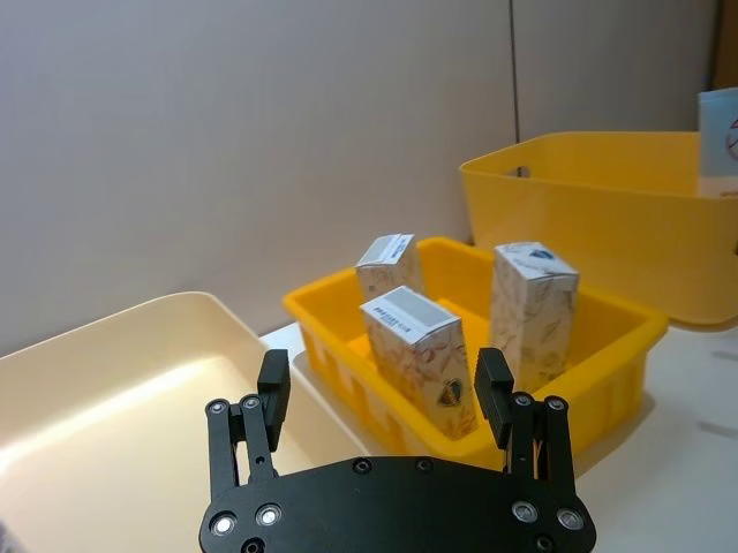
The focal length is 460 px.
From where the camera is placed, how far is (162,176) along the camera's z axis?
402mm

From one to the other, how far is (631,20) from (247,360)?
2.310 ft

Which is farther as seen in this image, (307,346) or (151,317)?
(151,317)

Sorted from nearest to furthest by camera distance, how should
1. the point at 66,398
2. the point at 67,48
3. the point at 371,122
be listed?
the point at 67,48 → the point at 66,398 → the point at 371,122

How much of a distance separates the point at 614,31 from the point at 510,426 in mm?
695

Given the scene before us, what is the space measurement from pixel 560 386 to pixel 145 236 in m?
0.36

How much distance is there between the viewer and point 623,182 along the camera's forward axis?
558mm

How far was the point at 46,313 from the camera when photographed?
1.277 ft

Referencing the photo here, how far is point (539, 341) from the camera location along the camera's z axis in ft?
0.99

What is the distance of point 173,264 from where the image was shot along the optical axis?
16.94 inches

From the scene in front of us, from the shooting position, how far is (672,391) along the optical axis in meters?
0.32

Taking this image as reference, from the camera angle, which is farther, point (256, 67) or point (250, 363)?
point (256, 67)

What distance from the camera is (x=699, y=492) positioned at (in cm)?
25.0

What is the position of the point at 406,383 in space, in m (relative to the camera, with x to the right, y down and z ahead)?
(0.024, 0.064, 0.278)

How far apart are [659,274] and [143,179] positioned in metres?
0.45

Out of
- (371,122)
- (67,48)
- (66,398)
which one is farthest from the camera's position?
(371,122)

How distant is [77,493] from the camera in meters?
0.33

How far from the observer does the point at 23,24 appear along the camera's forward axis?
32.6 cm

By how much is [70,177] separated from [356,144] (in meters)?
0.27

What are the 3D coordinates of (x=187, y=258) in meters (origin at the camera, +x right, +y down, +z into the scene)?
(-0.174, -0.019, 0.435)

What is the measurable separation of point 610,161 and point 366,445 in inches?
18.56

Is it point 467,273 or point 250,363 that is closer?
point 250,363

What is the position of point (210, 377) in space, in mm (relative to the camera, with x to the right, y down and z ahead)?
(-150, 94, 430)
